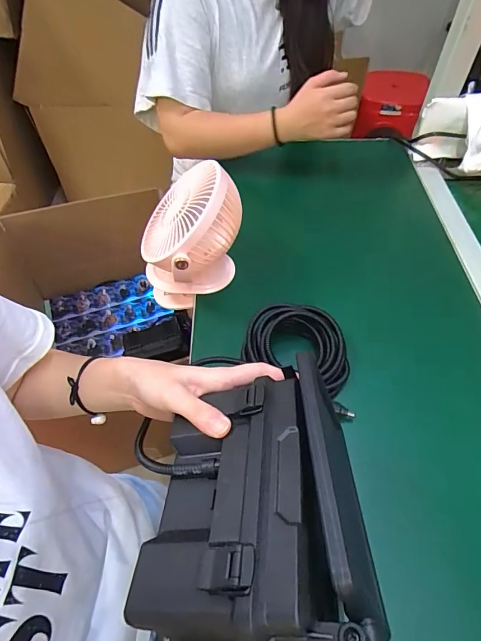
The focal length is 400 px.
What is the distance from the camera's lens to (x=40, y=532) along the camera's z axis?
1.022 feet

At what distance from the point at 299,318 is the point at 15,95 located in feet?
5.232

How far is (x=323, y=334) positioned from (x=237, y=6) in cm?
60.7

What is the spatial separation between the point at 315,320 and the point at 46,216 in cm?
107.0

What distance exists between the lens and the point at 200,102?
709mm

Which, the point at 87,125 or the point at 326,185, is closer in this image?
the point at 326,185

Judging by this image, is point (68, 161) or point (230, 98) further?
point (68, 161)

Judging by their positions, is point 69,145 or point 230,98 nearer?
point 230,98

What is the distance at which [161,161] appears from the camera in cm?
160.4

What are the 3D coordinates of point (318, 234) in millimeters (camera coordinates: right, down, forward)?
(148, -163, 752)

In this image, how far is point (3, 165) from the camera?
1.471 m

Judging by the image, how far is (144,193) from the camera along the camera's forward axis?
1.157 m

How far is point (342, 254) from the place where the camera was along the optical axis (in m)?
0.746

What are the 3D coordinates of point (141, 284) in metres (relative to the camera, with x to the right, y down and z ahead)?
(-0.330, -0.119, 1.322)

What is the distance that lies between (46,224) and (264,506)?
1.251 m

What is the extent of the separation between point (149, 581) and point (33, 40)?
5.544 feet

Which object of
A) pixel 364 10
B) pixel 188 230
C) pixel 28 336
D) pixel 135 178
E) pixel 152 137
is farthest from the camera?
pixel 135 178

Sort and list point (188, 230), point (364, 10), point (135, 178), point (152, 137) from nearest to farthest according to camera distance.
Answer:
point (188, 230) < point (364, 10) < point (152, 137) < point (135, 178)

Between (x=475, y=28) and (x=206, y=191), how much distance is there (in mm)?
503

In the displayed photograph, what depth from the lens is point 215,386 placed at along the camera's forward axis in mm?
334

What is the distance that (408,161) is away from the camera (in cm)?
74.9

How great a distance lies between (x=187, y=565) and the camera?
0.775 ft

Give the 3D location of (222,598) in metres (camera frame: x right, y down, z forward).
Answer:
(-0.010, 0.152, 0.216)
